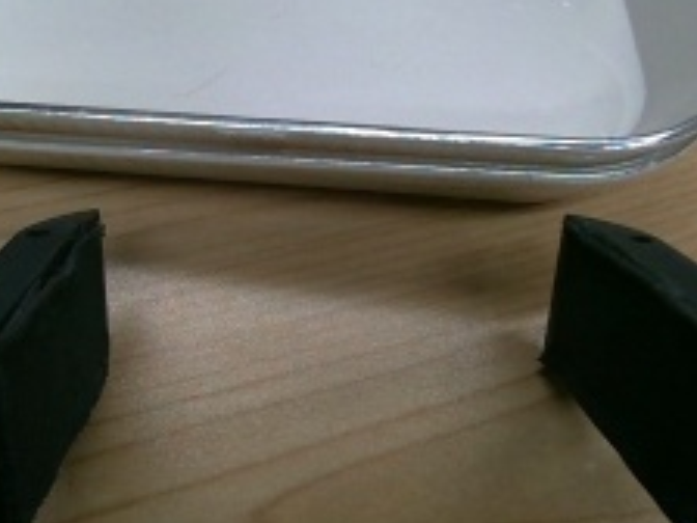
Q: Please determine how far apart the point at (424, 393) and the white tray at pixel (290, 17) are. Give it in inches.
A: 3.0 inches
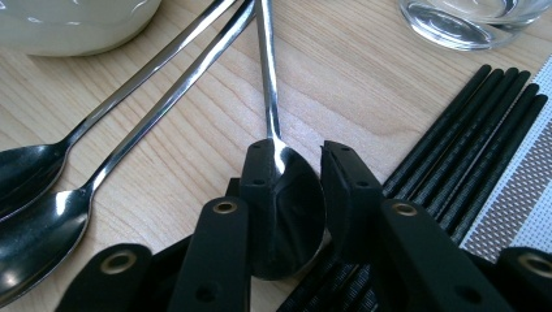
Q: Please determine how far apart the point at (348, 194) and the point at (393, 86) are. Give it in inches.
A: 3.1 inches
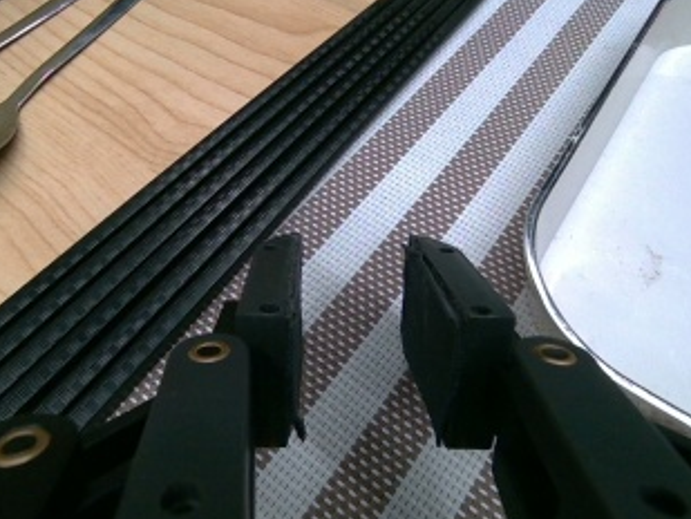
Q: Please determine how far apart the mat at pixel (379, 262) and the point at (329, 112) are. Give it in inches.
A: 2.0 inches
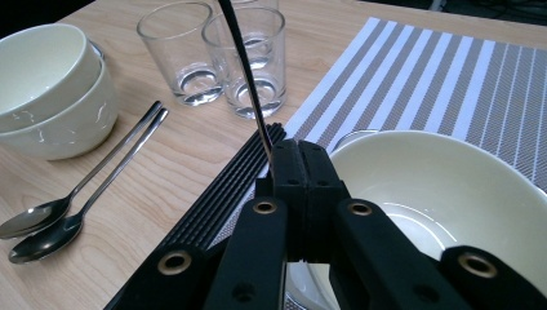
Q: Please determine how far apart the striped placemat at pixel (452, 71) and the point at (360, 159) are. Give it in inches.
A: 8.3 inches
